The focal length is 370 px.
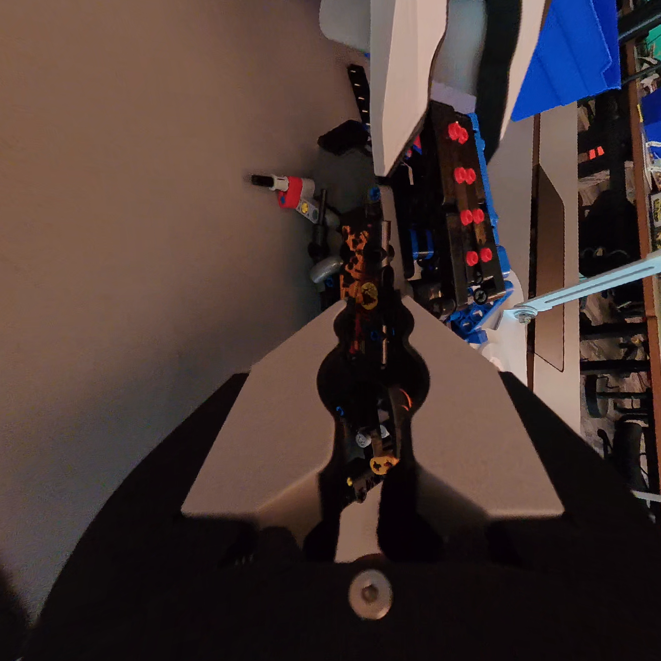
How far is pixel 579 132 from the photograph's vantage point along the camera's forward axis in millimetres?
2217

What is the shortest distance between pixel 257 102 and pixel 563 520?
8.31 inches

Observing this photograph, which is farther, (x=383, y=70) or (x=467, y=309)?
(x=467, y=309)

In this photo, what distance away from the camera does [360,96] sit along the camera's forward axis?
0.238 metres

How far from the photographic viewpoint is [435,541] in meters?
0.191

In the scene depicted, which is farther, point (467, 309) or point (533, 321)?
point (533, 321)

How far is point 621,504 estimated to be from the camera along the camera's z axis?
0.058 metres

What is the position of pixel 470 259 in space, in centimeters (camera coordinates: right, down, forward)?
(5.6, -2.8, 14.3)

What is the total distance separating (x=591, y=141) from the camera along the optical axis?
2.149 meters

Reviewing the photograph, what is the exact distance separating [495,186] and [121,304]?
0.352 m

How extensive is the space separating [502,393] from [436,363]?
0.059 ft

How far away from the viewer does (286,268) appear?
193 millimetres

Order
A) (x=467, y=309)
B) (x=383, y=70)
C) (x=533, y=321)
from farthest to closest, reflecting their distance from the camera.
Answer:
1. (x=533, y=321)
2. (x=467, y=309)
3. (x=383, y=70)

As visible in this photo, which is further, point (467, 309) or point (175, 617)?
point (467, 309)

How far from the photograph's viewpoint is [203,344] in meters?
0.163

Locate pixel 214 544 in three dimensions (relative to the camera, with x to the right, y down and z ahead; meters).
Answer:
(-0.018, 0.033, 0.061)

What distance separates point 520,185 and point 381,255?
0.358 metres

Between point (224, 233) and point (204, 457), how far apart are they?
122 mm

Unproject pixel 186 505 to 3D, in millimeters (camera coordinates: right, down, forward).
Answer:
(-24, 30, 67)

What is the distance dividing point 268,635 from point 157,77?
192 mm

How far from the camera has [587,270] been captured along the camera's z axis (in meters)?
1.669

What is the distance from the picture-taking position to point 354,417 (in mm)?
145

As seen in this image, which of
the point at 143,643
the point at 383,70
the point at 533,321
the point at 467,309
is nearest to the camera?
the point at 143,643
